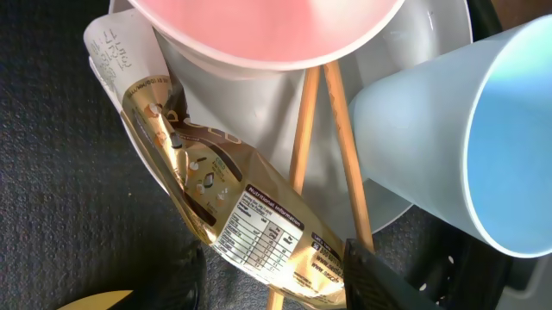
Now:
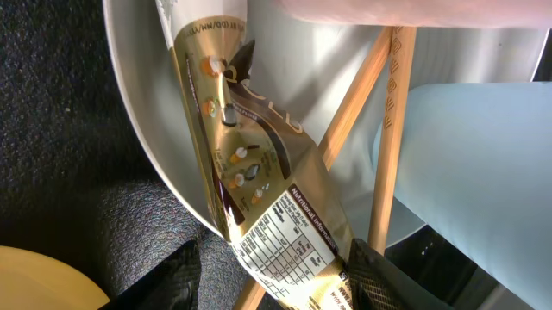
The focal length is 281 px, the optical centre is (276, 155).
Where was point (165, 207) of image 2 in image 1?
hidden
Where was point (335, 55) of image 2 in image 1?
[289, 86]
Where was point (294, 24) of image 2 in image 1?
[249, 80]
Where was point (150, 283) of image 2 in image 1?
on the gripper
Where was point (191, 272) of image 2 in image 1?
on the gripper
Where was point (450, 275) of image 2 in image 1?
hidden
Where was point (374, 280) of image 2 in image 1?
on the gripper
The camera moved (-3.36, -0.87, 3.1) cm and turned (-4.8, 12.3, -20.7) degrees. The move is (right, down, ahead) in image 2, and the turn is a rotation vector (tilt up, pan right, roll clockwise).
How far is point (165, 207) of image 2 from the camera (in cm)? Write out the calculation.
Match in image 1: hidden, so can't triangulate
Depth ≈ 11.0 cm
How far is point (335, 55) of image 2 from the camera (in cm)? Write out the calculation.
Match in image 1: (289, 86)
Lens distortion: small
Without the rotation = (289, 86) rotated by (4.8, -12.3, 20.7) degrees = (258, 59)
Shift in x = 258 - 335 = -77 px
Pixels from centre = 258 - 276 = -18 px
Depth = (focal length × move right - pixels from centre × move ahead) / shift = (281 × (-3.36) - (-18) × 3.1) / (-77) = (-944.16 - (-55.8)) / (-77) = -888.36 / (-77) = 11.5 cm
